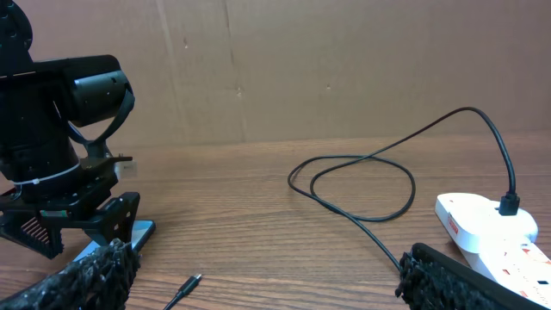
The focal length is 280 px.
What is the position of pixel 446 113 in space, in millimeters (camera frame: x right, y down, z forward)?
(351, -82, 561)

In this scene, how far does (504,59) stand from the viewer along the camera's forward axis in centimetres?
50.6

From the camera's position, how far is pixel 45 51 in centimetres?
63.2

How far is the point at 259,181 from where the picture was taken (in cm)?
48.7

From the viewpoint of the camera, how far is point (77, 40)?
61.0cm

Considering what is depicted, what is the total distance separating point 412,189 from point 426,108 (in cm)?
23.3

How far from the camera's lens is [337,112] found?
593 mm

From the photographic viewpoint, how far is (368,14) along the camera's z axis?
0.510 metres

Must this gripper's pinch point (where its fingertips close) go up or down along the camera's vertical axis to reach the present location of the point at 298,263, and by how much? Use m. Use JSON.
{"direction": "down", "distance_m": 0.090}

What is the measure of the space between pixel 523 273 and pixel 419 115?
0.382 m

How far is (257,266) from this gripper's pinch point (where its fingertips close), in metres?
0.246

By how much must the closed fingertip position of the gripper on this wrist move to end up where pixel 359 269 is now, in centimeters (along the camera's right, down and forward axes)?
(9.4, 9.0, 20.7)

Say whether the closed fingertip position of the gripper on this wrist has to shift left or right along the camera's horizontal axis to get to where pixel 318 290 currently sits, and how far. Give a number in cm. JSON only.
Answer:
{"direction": "right", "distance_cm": 4.7}

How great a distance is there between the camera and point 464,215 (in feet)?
0.957

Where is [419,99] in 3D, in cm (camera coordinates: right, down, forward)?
(29.4, -10.9, 55.8)

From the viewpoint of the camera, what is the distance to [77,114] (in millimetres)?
275

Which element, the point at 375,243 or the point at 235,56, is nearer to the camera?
the point at 375,243

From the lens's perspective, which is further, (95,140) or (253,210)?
(253,210)

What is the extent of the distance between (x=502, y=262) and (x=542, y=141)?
392 millimetres

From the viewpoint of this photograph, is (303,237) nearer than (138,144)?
Yes

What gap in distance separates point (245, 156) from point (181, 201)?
0.571 feet

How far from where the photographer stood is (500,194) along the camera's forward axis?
38.6cm

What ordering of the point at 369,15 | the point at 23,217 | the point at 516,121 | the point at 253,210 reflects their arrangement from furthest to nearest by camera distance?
the point at 516,121
the point at 369,15
the point at 253,210
the point at 23,217

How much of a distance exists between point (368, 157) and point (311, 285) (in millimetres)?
297

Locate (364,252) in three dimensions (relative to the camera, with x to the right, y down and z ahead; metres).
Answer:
(0.105, 0.114, 0.321)

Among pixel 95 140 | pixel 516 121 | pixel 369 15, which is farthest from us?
pixel 516 121

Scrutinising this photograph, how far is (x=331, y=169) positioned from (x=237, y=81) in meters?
0.276
